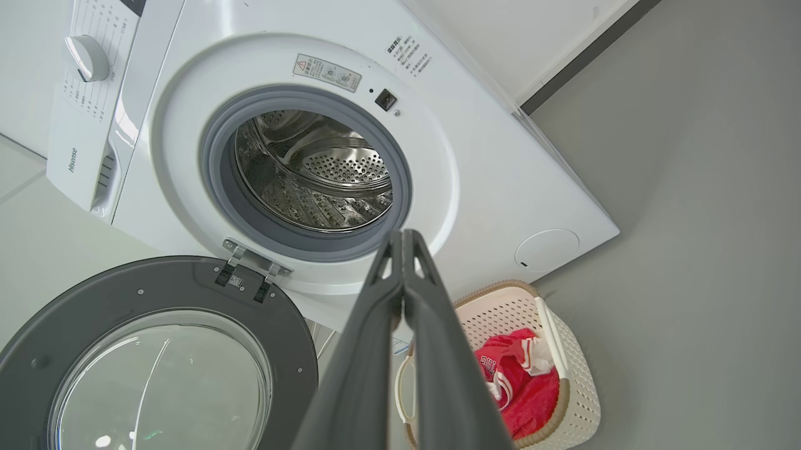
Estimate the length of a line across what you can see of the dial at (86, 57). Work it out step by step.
True span ≈ 3.7 cm
Edge pixels: (75, 63), (102, 50)
Span in pixels = √((102 − 75)² + (63 − 50)²) = 30 px
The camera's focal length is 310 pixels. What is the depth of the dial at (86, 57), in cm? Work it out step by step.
Distance from the camera = focal length × true span ÷ span in pixels = 310 × 3.7 ÷ 30 = 38.2 cm
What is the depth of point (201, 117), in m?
0.427
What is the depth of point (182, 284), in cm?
51.7
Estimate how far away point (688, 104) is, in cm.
57.9
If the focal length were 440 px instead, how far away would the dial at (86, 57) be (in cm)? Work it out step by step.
Distance from the camera = focal length × true span ÷ span in pixels = 440 × 3.7 ÷ 30 = 54.3 cm
